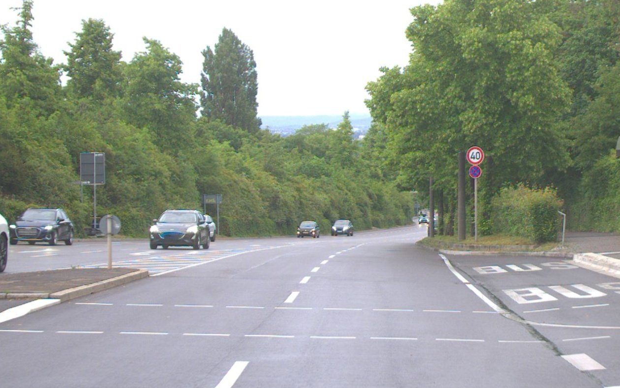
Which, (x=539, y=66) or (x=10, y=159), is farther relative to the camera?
(x=10, y=159)

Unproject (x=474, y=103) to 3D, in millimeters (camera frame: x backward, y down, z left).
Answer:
(-57436, -3051, -5585)

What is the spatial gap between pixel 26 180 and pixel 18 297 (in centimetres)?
5407

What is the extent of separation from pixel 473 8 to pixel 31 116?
1109 inches

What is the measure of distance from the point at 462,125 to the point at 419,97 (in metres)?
1.76

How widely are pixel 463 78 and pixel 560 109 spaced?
3781mm

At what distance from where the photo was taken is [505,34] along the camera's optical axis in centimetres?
5696

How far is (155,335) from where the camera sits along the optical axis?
736 inches

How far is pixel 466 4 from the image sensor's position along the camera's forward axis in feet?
222

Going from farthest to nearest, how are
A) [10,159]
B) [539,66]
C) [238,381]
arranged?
[10,159], [539,66], [238,381]

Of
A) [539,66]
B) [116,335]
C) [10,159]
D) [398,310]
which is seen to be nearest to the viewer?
[116,335]

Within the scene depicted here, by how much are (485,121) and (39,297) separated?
3404 cm

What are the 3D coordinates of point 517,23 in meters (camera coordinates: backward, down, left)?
(-56.96, -5.72, -7.02)

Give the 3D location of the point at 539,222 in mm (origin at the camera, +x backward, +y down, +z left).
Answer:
(-49399, 841, -6749)

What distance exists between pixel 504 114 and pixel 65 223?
61.5 feet

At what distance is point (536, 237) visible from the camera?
1964 inches

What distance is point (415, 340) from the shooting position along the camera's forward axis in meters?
18.7

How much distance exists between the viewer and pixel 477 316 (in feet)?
73.7

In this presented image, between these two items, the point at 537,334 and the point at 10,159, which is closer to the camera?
the point at 537,334

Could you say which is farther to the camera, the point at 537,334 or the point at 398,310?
the point at 398,310

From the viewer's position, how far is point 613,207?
190 feet

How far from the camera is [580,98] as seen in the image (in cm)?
5639

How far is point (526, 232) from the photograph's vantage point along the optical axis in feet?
177
